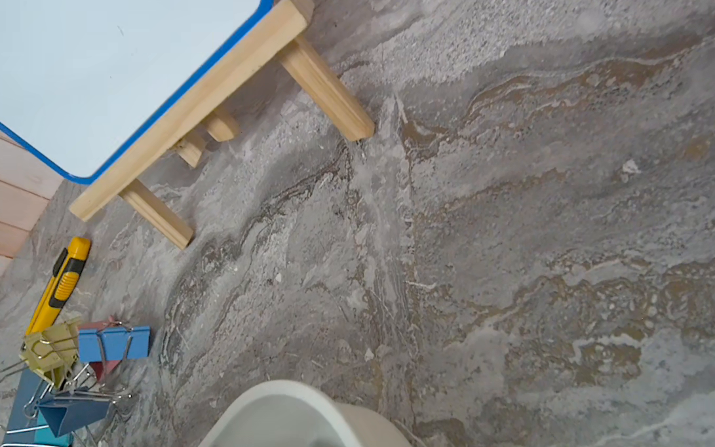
Which is nearer in depth, the spot at pixel <585, 387> or the spot at pixel <354, 312>?
the spot at pixel <585, 387>
Depth check: which is nearer the camera, the spot at pixel <305, 8> or the spot at pixel <135, 277>?
the spot at pixel <305, 8>
Measure the straight-line distance from the spot at pixel <585, 387> to the spot at pixel <539, 446>. Use cm.
2.9 cm
Give me the range from the camera to the spot at pixel <539, 446>. Use cm.
17.9 cm
What is the distance between the camera and the spot at pixel <608, 234> (cm)?
18.8 cm
